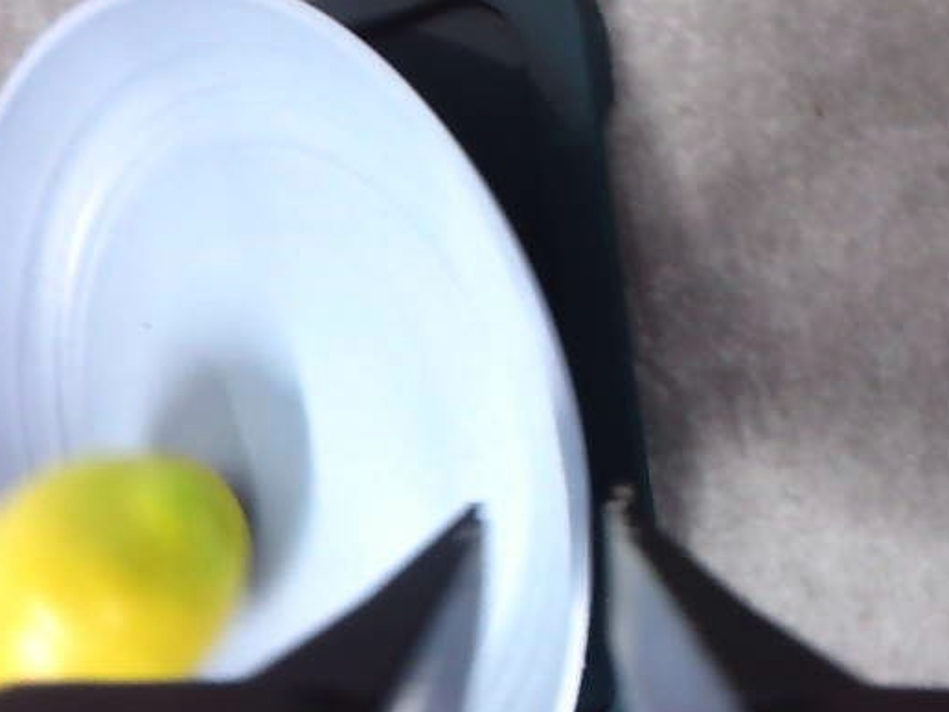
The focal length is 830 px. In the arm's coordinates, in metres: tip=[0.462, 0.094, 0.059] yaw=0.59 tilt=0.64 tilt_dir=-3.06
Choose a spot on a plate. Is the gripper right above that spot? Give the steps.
Plate: at (230, 256)
Where the gripper would land: (594, 544)
Offset right in the image ≈ -0.111 m
Offset up in the image ≈ 0.049 m
Image right, in the arm's axes = (cos(yaw), sin(yaw)) = (cos(0.59), sin(0.59)) = (0.831, 0.556)
Image up, in the arm's axes = (-sin(yaw), cos(yaw)) = (-0.556, 0.831)
Move = offset right · image right + offset up · image up = -0.111 · (0.831, 0.556) + 0.049 · (-0.556, 0.831) = (-0.119, -0.021) m
Goal = tip + move = (0.462, 0.094) + (-0.119, -0.021) = (0.343, 0.073) m
Distance to move = √((-0.119)² + (-0.021)²) = 0.121 m
Lined up (within 0.02 m)? 0.121 ≥ 0.02, so no
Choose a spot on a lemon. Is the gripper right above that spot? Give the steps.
Lemon: at (103, 569)
Where the gripper would land: (594, 544)
Offset right in the image ≈ -0.107 m
Offset up in the image ≈ -0.019 m
Image right, in the arm's axes = (cos(yaw), sin(yaw)) = (cos(0.59), sin(0.59)) = (0.831, 0.556)
Image up, in the arm's axes = (-sin(yaw), cos(yaw)) = (-0.556, 0.831)
Move = offset right · image right + offset up · image up = -0.107 · (0.831, 0.556) + (-0.019) · (-0.556, 0.831) = (-0.078, -0.075) m
Goal = tip + move = (0.462, 0.094) + (-0.078, -0.075) = (0.384, 0.019) m
Distance to move = √((-0.078)² + (-0.075)²) = 0.108 m
Lined up (within 0.02 m)? 0.108 ≥ 0.02, so no
